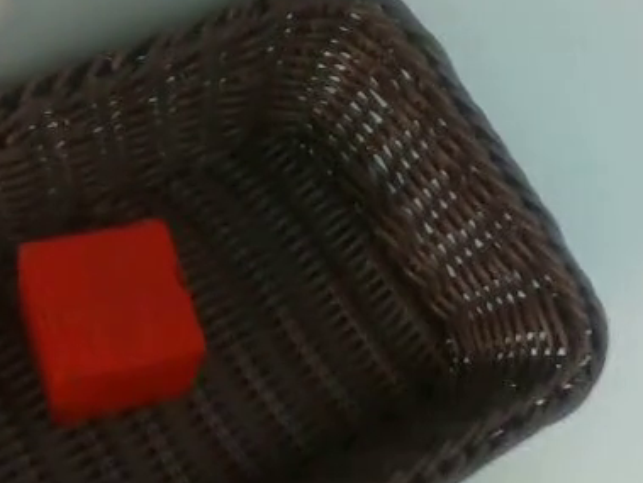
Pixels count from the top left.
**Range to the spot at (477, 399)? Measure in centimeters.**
about 39 cm

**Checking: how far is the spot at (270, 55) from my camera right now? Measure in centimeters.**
about 40 cm

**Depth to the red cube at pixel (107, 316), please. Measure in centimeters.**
about 33 cm

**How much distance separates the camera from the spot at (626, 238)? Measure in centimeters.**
about 49 cm

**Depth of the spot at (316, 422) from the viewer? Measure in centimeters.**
about 40 cm

